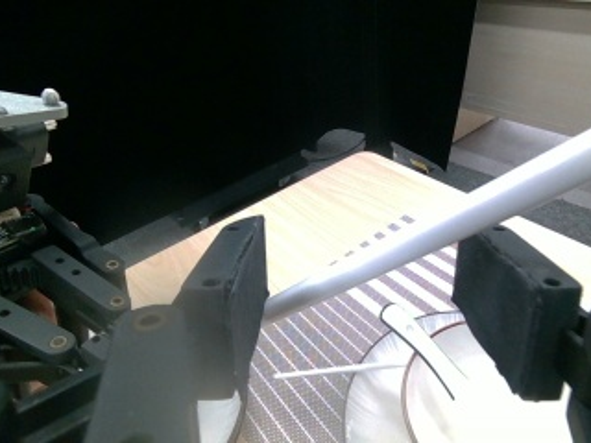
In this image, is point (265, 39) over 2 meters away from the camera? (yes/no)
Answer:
no
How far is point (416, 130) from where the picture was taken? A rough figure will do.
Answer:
1.5 meters
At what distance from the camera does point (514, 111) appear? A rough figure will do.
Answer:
1.5 meters
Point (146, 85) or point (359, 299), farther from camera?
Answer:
point (146, 85)
